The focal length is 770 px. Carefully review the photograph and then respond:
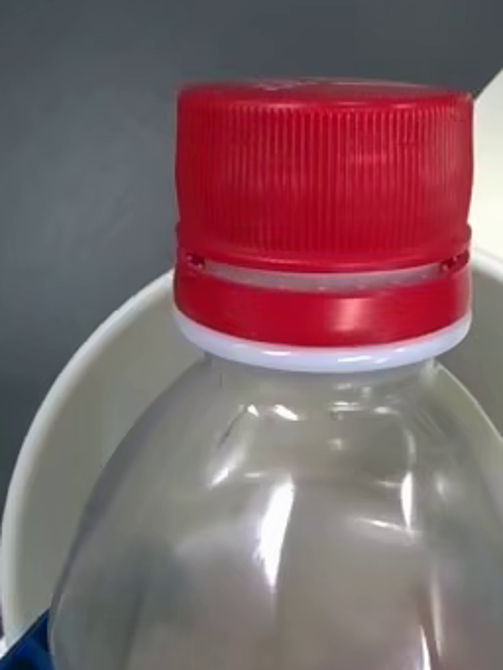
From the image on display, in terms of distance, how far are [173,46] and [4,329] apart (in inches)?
20.25

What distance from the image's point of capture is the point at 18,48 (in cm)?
125.5

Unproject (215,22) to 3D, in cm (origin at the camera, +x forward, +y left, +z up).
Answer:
(122.2, 5.6, 48.9)

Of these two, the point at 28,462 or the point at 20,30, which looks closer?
the point at 28,462

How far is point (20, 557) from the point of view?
237mm

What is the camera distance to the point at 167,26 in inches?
48.43

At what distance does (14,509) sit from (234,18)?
3.693ft

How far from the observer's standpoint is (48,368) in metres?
1.225

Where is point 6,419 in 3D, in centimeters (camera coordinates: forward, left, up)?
(122.8, 37.6, -13.1)

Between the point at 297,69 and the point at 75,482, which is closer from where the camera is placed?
the point at 75,482

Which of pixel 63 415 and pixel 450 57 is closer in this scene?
pixel 63 415

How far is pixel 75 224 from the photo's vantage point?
122.9cm

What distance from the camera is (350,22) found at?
1.197 meters

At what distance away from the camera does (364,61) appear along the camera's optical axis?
46.95 inches

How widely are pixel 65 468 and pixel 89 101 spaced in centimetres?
108.3

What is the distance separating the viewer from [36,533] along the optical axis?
244 mm

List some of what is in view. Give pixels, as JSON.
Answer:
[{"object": "plastic bottle", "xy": [319, 539]}, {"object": "red cap", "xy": [323, 215]}]

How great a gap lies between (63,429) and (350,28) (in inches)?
43.27
